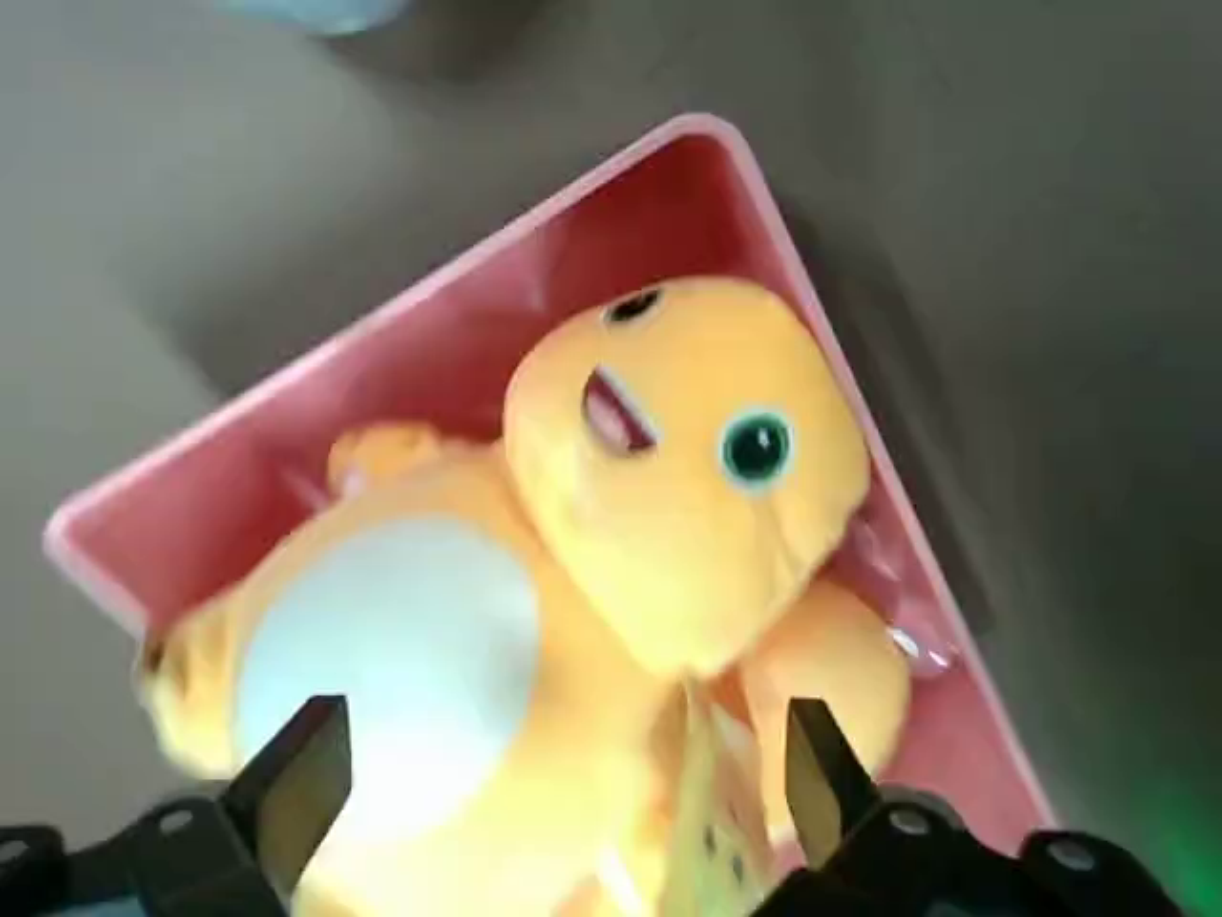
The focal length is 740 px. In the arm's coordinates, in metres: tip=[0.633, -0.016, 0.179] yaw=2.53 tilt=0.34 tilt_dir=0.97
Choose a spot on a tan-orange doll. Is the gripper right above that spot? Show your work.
Tan-orange doll: at (516, 600)
Spot straight below the gripper: (585, 574)
Gap right in the picture ~ -0.018 m
Gap up in the picture ~ -0.005 m
Picture right, in the arm's axes = (cos(yaw), sin(yaw)) = (cos(2.53), sin(2.53)) = (-0.819, 0.574)
Picture up, in the arm's axes = (-sin(yaw), cos(yaw)) = (-0.574, -0.819)
Move = gap right * picture right + gap up * picture up = -0.018 * (-0.819, 0.574) + (-0.005) * (-0.574, -0.819) = (0.018, -0.006) m
Target = tip + move = (0.633, -0.016) + (0.018, -0.006) = (0.651, -0.022) m
Distance to move = sqrt(0.018**2 + (-0.006)**2) = 0.019 m
Lined up (within 0.02 m)? 0.019 < 0.02, so yes
